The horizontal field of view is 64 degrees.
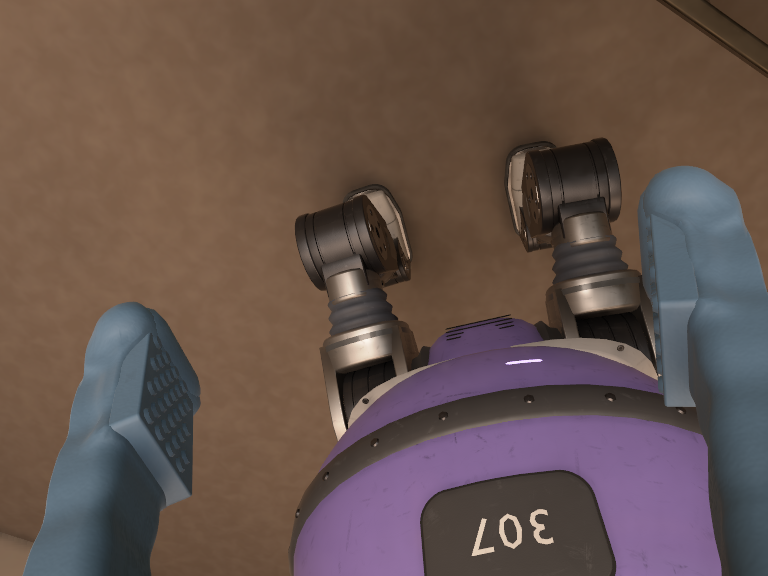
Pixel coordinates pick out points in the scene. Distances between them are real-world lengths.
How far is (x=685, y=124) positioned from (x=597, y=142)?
420mm

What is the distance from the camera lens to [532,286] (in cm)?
136.6

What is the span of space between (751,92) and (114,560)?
1340mm

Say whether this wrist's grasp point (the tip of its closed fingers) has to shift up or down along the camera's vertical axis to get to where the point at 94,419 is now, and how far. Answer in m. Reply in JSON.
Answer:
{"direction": "down", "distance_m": 0.023}

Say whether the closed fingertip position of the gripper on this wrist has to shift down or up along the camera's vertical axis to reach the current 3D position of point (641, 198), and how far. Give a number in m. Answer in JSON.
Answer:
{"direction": "up", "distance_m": 0.018}

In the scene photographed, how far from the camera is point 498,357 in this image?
1.793 feet

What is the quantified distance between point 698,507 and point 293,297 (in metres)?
1.072

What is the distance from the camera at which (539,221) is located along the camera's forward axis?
900 mm

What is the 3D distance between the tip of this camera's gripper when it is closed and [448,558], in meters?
0.310

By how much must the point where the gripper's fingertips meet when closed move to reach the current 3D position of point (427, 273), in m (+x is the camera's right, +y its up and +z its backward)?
(0.092, 0.033, -1.216)

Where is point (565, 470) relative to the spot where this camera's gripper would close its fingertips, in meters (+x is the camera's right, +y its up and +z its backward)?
(0.119, -0.122, -0.280)

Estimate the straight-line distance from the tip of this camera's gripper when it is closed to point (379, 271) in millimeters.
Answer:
804

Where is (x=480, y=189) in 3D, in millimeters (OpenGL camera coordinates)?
(195, 199, -1250)

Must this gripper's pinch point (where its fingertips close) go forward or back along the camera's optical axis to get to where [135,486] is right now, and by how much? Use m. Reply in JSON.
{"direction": "back", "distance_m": 0.032}

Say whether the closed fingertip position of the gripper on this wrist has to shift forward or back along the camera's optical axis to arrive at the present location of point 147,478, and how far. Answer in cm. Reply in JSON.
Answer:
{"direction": "back", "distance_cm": 2.7}

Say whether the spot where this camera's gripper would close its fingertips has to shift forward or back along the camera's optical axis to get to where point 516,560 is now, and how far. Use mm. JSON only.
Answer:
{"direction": "forward", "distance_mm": 240}

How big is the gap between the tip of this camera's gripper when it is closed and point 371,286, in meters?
0.772

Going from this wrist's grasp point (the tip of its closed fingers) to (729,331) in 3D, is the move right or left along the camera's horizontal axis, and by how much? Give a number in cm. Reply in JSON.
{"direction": "right", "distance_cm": 4.4}

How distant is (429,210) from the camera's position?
1.275 metres

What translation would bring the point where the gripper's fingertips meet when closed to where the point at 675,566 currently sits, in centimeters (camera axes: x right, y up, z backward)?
(17.2, -16.6, -23.4)
